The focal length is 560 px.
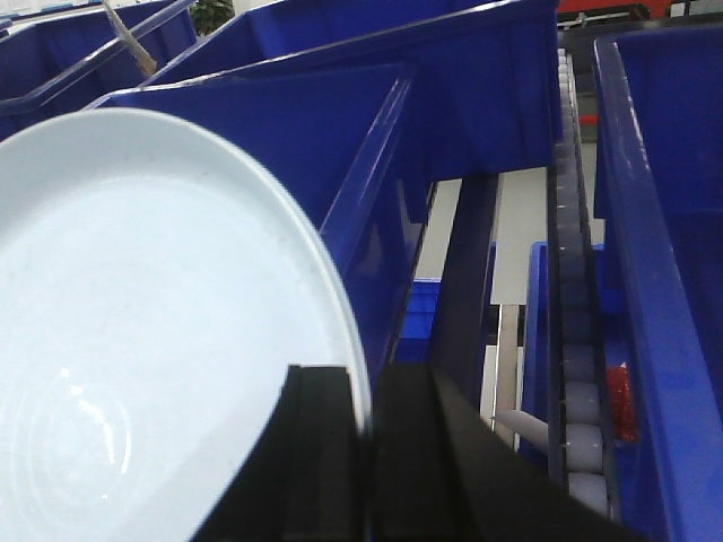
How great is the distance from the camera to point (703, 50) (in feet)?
1.45

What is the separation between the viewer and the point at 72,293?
169 millimetres

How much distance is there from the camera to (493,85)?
0.54 metres

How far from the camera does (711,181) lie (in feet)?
1.64

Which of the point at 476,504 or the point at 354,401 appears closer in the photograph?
the point at 476,504

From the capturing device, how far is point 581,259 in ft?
1.72

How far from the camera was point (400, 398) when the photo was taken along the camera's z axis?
0.337ft

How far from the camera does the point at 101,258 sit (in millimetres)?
166

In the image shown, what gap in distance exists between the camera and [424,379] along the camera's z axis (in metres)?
0.11

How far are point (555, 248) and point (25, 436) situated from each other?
0.48 metres

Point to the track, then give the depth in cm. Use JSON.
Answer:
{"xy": [577, 373], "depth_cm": 42.1}

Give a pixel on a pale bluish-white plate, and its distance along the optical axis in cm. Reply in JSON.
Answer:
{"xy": [147, 316], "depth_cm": 16.1}

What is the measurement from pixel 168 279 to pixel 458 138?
47.3 cm

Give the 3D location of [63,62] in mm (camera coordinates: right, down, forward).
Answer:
(-610, -392, 1153)

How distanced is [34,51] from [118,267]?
117.6cm

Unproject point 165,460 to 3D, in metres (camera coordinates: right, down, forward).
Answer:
(-0.052, 0.056, 0.151)

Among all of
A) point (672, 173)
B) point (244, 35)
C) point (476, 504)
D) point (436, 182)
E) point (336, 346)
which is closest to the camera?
point (476, 504)

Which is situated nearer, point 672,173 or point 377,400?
point 377,400

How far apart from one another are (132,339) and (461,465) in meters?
0.12
